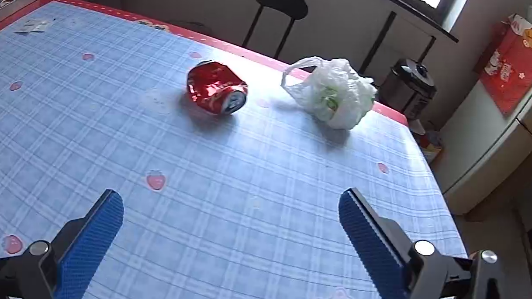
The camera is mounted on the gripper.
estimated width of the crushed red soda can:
4.1 inches
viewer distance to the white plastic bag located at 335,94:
19.2 inches
